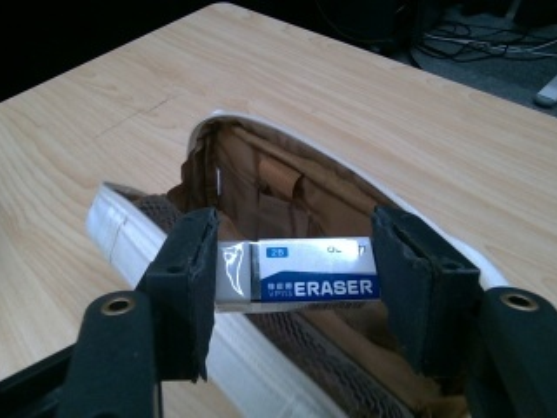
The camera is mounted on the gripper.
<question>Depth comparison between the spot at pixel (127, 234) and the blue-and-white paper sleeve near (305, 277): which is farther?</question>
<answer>Of the spot at pixel (127, 234) and the blue-and-white paper sleeve near (305, 277), the more remote from the camera is the spot at pixel (127, 234).</answer>
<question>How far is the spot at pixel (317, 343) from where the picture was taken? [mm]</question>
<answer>From the lens, the spot at pixel (317, 343) is about 179 mm away.</answer>
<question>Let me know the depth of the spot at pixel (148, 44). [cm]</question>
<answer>The spot at pixel (148, 44) has a depth from the camera of 51 cm.</answer>
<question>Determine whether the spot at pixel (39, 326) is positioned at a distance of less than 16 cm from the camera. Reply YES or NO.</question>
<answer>NO</answer>
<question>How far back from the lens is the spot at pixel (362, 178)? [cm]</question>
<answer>The distance between the lens and the spot at pixel (362, 178) is 19 cm.</answer>
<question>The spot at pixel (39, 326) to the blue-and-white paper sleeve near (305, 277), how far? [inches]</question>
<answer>The direct distance between the spot at pixel (39, 326) and the blue-and-white paper sleeve near (305, 277) works out to 10 in.</answer>
